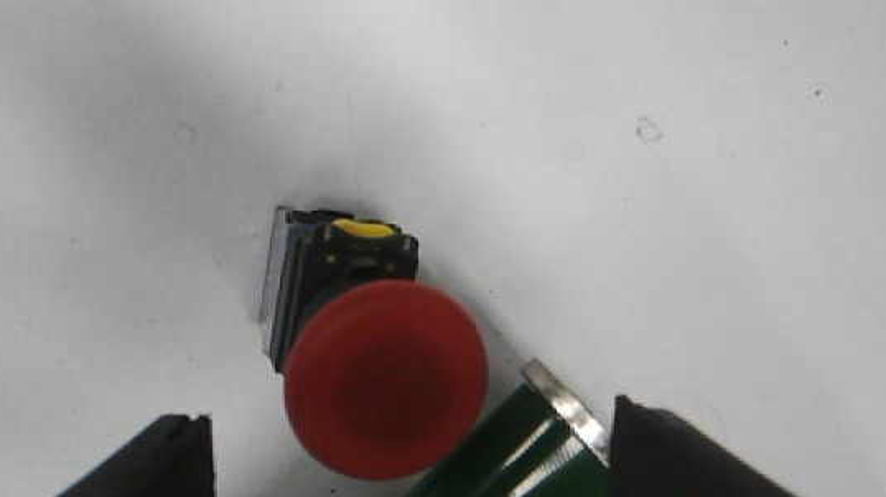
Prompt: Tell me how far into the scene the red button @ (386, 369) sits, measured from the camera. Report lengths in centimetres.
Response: 14.6

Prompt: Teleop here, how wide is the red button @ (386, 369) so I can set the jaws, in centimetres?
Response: 3.8

